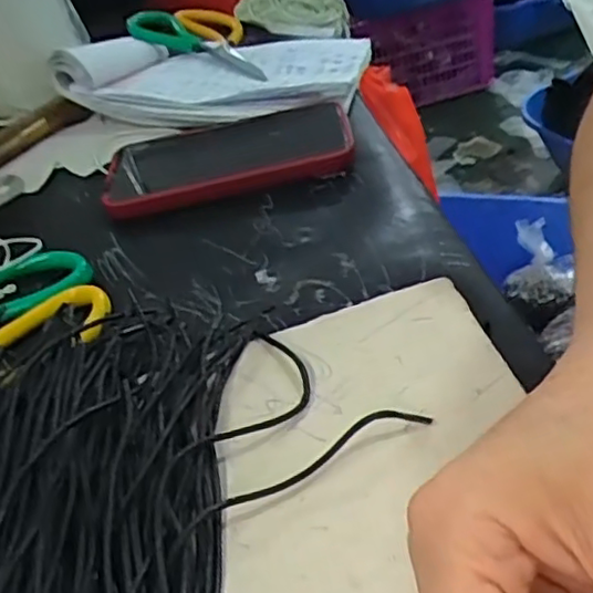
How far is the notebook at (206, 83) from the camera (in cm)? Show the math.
Endpoints: (54, 81), (359, 83)
True size ≈ 23.8 cm
Apparent size = √((359 − 54)² + (83 − 81)²) = 305 px
Focal length ≈ 720 px
Distance = focal length × true size / apparent size = 720 × 23.8 / 305 = 56.2 cm
